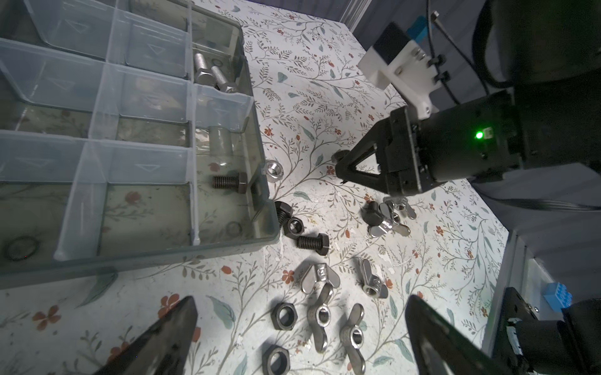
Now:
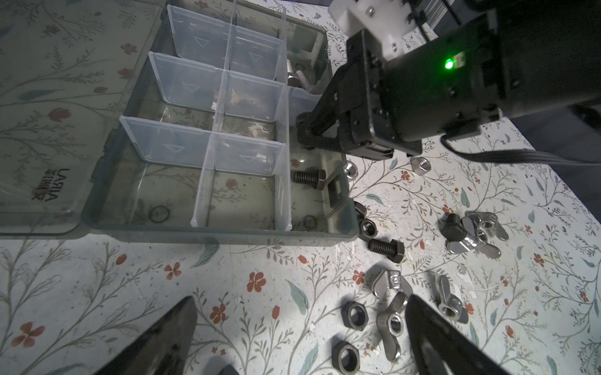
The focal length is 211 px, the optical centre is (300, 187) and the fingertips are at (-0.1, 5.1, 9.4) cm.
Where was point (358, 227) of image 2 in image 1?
[281, 228]
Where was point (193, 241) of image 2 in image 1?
[79, 274]
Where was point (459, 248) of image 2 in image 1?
[378, 232]
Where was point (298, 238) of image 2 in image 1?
[219, 249]
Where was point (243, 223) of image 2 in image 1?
[149, 242]
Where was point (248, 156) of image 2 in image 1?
[148, 164]
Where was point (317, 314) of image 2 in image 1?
[245, 324]
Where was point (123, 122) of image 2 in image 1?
out of view
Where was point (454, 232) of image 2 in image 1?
[374, 218]
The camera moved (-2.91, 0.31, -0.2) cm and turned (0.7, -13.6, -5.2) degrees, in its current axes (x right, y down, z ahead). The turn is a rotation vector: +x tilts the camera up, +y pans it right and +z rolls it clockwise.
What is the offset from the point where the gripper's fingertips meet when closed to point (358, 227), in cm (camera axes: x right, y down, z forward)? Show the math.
Match in image 1: (281, 228)
Lens distortion: small
Without the rotation = (281, 228) rotated by (-0.7, 13.6, 5.2) degrees = (327, 231)
Shift in x = 327 - 358 = -31 px
Pixels from centre = 327 - 300 = 27 px
Depth = (focal length * move right - pixels from centre * move ahead) / shift = (211 * (-2.91) - 27 * (-0.2)) / (-31) = (-614.01 - (-5.4)) / (-31) = -608.61 / (-31) = 19.6 cm
Right of the camera ≈ 5.3 cm
Down from the camera ≈ 3.4 cm
From the fingertips = (right, down, depth) - fingertips = (5.3, 3.4, 19.6) - (-0.1, 5.1, 9.4) = (5.4, -1.7, 10.2) cm
Would closing now pinch that exact spot? no
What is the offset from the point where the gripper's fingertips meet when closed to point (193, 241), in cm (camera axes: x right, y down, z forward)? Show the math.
Match in image 1: (79, 274)
Lens distortion: small
Without the rotation = (79, 274) rotated by (-0.7, 13.6, 5.2) degrees = (158, 246)
Shift in x = 158 - 193 = -35 px
Pixels from centre = 158 - 300 = -142 px
Depth = (focal length * move right - pixels from centre * move ahead) / shift = (211 * (-2.91) - (-142) * (-0.2)) / (-35) = (-614.01 - 28.4) / (-35) = -642.41 / (-35) = 18.4 cm
Right of the camera ≈ -9.4 cm
Down from the camera ≈ 4.4 cm
From the fingertips = (right, down, depth) - fingertips = (-9.4, 4.4, 18.4) - (-0.1, 5.1, 9.4) = (-9.3, -0.7, 9.0) cm
Would closing now pinch that exact spot? no
